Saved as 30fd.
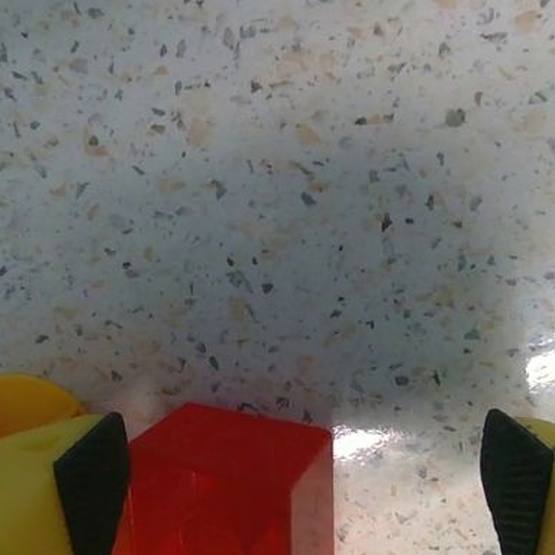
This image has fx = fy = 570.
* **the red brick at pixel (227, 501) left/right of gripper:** Left.
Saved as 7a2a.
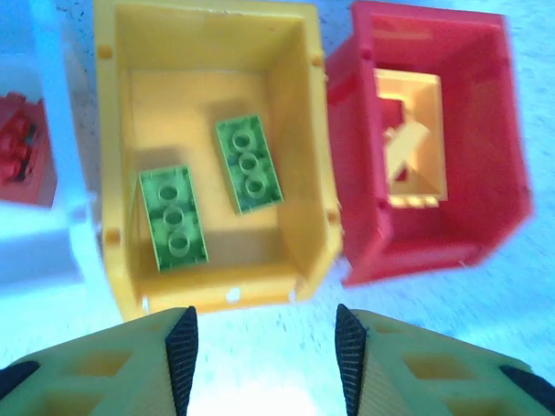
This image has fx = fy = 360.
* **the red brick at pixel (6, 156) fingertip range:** 174 millimeters.
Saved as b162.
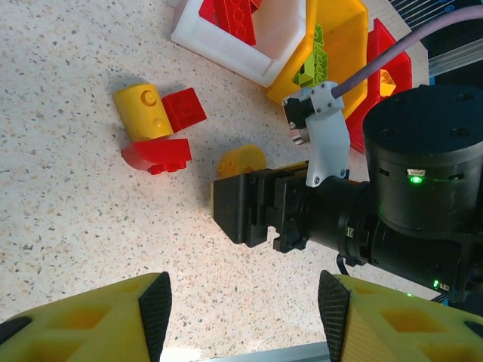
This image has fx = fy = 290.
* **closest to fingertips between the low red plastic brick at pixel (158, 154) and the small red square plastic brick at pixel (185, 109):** The low red plastic brick.
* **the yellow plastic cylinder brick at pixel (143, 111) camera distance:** 232 millimeters.
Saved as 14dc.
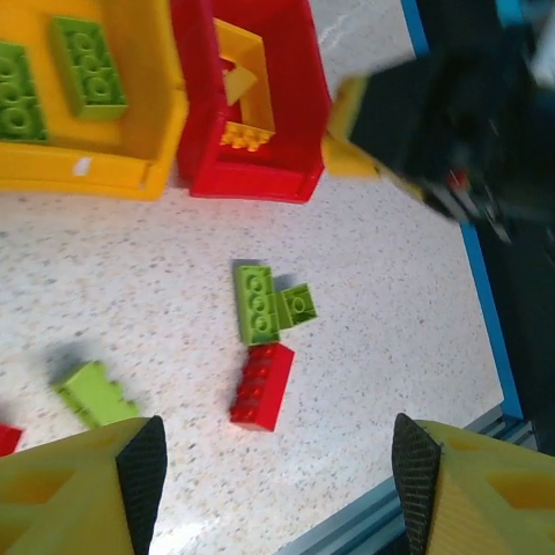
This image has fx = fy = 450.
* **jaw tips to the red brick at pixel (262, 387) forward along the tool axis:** 189 millimeters.
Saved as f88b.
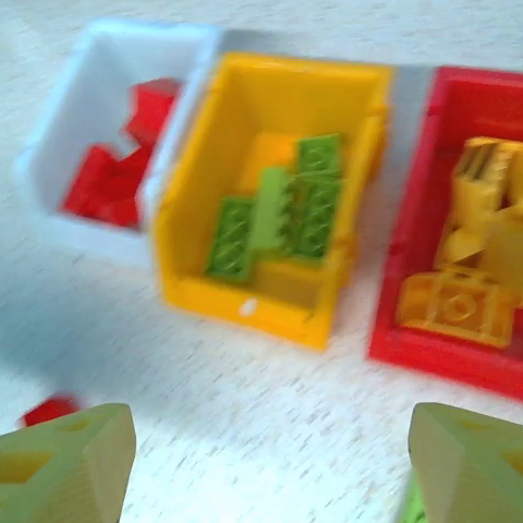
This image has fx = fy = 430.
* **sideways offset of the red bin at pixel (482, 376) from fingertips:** Right: 120 millimeters.
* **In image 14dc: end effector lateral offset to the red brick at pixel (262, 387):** Left: 13 millimeters.
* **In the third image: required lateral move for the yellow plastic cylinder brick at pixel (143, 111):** Left.
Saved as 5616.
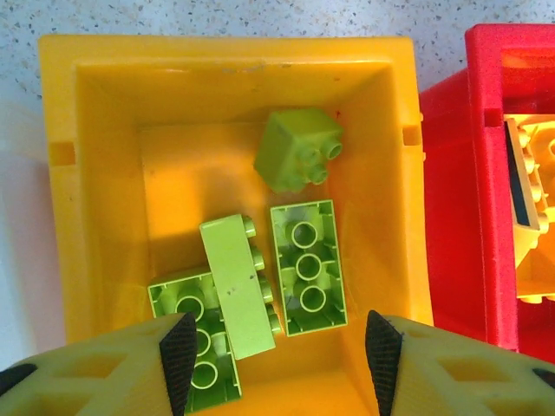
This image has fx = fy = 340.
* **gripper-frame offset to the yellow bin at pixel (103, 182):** Left: 60 millimeters; up: 29 millimeters; forward: 36 millimeters.
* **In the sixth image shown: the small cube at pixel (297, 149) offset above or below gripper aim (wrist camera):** Up: 30 millimeters.
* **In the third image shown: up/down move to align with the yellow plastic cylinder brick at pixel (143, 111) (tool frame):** Up: 16 millimeters.
